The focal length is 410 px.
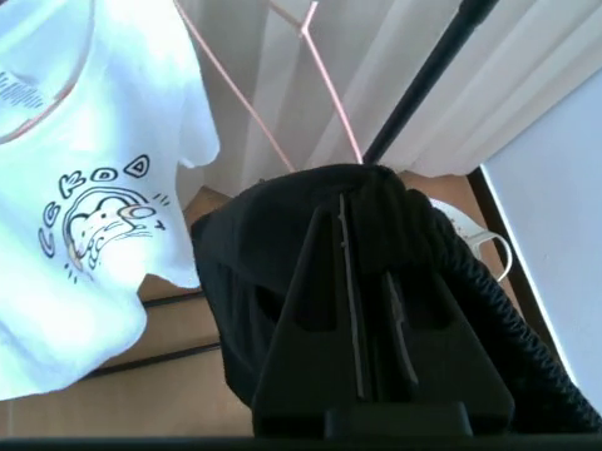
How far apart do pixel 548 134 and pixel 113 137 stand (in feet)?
4.491

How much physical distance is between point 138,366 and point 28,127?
94.9 centimetres

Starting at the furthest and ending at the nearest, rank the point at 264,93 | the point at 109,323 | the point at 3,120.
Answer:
the point at 264,93 → the point at 109,323 → the point at 3,120

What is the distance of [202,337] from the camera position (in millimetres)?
1231

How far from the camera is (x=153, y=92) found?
1.598 feet

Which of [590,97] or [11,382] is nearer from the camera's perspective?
[11,382]

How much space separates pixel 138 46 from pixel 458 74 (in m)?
0.836

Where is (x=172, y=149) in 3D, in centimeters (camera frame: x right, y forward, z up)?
(-17.6, 57.5, 10.5)

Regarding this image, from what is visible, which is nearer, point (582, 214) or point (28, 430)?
point (28, 430)

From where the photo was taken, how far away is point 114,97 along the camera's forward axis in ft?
1.455

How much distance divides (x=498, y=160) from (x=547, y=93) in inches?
15.67

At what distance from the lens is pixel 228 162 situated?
117.0 centimetres

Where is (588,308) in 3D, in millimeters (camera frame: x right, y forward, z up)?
(926, 1253, -269)

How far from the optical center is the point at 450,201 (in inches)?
64.80

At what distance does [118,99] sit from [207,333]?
3.005 feet

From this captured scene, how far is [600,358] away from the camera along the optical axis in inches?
48.64

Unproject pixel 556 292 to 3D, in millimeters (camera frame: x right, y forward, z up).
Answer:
(889, 1366, -234)

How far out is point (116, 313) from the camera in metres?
0.704

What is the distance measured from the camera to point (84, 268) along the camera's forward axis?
56.1 cm

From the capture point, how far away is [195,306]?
1.265 metres

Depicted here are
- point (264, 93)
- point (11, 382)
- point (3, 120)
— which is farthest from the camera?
point (264, 93)

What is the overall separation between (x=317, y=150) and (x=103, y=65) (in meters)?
0.806

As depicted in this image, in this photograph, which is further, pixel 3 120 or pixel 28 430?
pixel 28 430
